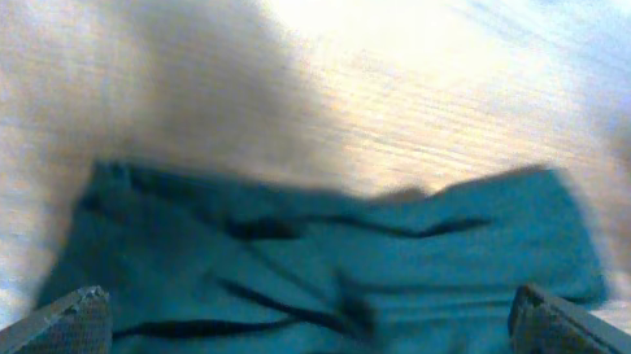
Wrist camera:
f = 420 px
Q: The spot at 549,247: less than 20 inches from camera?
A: yes
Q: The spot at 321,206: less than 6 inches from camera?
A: no
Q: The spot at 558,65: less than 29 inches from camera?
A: yes
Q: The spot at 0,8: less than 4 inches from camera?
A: no
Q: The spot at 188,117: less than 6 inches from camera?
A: no
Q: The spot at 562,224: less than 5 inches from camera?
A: no
